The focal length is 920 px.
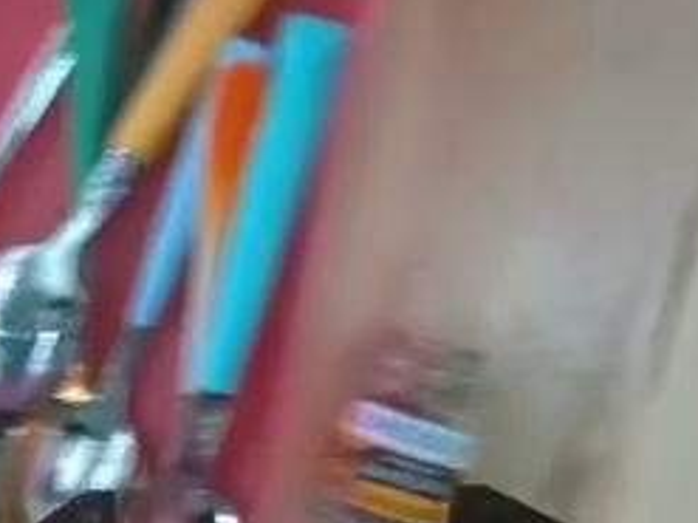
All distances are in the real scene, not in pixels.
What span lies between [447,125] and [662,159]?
0.06m

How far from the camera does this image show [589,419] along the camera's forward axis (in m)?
0.28

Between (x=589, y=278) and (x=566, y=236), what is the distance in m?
0.01

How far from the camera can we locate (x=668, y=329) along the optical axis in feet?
0.91

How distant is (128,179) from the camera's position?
26.8 cm

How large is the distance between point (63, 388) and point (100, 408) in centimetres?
1.3

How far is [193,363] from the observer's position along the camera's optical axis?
26.3 cm

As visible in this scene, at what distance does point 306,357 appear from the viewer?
0.906 feet

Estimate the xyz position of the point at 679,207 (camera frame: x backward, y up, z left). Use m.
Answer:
(-0.280, 0.014, -0.092)

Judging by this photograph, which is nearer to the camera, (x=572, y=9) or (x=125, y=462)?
(x=125, y=462)

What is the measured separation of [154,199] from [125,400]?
6.1cm

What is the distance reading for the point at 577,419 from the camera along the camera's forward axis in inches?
10.88

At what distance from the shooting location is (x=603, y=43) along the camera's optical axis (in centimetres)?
28.2

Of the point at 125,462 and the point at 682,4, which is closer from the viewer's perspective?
the point at 125,462

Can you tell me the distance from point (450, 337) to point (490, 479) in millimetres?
43

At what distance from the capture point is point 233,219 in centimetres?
26.5

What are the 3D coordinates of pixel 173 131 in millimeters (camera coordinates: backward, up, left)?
(-275, 39, 53)

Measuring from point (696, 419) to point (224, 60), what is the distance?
16.9cm

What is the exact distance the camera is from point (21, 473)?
0.834 feet

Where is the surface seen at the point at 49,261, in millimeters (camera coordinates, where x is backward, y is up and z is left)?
(-263, 0, 89)
